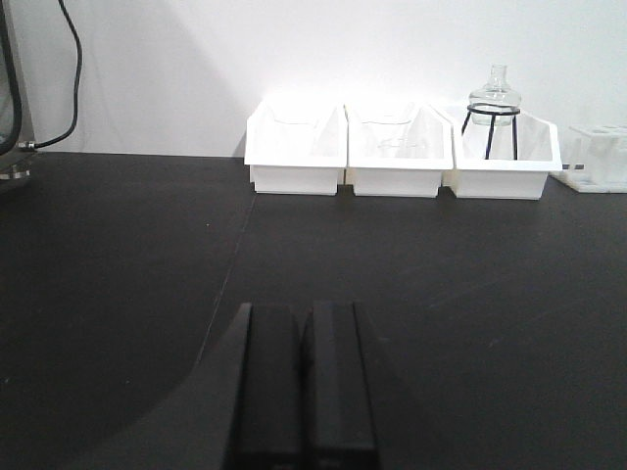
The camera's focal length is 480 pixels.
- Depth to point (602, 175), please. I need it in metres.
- 0.799 m
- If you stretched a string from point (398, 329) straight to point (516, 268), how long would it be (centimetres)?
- 19.2 cm
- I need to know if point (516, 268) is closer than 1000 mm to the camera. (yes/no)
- yes
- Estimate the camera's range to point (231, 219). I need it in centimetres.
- 65.0 cm
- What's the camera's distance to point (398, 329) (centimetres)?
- 42.9 cm
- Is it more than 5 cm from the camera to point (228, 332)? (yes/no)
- yes
